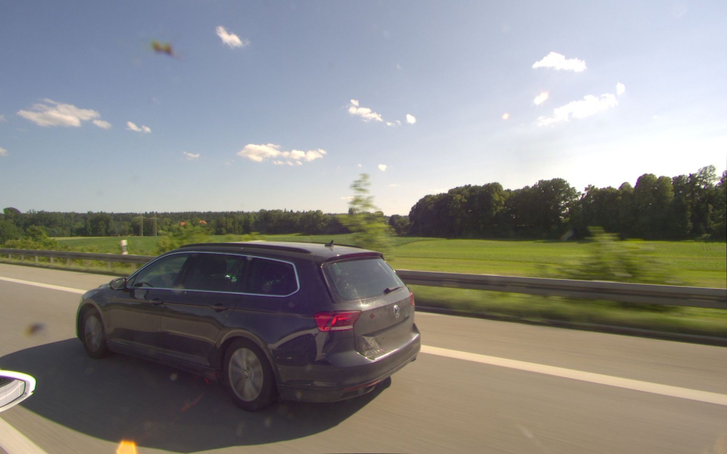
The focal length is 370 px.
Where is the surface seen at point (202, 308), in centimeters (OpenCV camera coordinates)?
(-152, 67, 350)

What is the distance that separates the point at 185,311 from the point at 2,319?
227 inches

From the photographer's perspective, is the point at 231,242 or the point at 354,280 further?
the point at 231,242

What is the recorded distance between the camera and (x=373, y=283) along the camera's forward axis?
2.81 m

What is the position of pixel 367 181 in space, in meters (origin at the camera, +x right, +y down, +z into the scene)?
(0.15, -1.87, 13.86)

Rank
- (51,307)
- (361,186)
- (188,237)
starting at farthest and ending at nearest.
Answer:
(188,237) → (361,186) → (51,307)

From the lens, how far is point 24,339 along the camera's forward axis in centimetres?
549

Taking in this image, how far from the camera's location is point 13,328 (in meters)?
6.25

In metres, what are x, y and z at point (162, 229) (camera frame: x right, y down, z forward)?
(-10.17, -0.22, 18.73)

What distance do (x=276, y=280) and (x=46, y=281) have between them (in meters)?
13.4

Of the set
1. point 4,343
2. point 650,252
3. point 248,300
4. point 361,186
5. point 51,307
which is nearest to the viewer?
point 248,300

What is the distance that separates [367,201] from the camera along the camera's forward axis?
13.9 meters

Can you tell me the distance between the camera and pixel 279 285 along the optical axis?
10.5 ft

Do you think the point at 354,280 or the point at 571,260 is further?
the point at 571,260

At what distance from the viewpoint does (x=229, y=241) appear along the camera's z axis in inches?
712

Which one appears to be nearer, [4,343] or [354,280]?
[354,280]

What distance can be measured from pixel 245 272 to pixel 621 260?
30.6 feet

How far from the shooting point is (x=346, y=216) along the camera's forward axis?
14195 mm

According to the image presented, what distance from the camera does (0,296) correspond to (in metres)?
9.31

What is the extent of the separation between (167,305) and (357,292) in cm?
224

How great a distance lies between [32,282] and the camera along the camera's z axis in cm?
1200

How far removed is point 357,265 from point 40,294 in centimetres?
1061

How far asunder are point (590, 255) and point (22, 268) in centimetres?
2225
